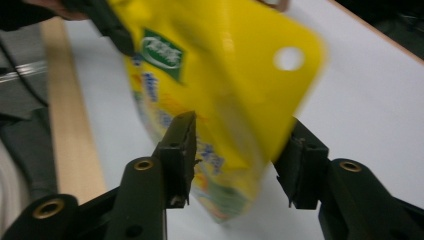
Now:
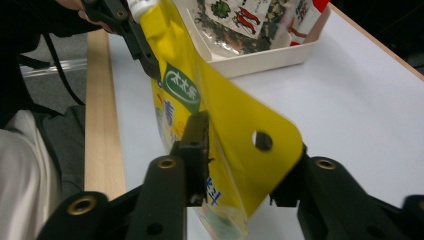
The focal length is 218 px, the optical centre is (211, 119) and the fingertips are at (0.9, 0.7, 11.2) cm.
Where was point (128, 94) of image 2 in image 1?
[97, 88]
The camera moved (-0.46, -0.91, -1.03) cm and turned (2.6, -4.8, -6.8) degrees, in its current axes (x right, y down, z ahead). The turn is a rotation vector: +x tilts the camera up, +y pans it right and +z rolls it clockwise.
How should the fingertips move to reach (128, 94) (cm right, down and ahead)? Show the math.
Match in image 1: (97, 88)
Lens distortion: small
With the camera's turn undone = (97, 88) rotated by (-2.6, 4.8, 6.8) degrees = (124, 87)
Shift in y = 87 - 94 = -7 px, too small to triangulate
Depth ~ 33.4 cm
Right of the camera = (x - centre x) * depth / focal length = (128 - 211) * 33.4 / 218 = -12.7 cm
Down from the camera = (y - centre y) * depth / focal length = (94 - 119) * 33.4 / 218 = -3.8 cm
Offset = (right, down, depth) - fingertips = (-12.7, -3.8, 33.4) - (0.9, 0.7, 11.2) = (-13.6, -4.5, 22.2) cm
Is that point where the fingertips would close? no
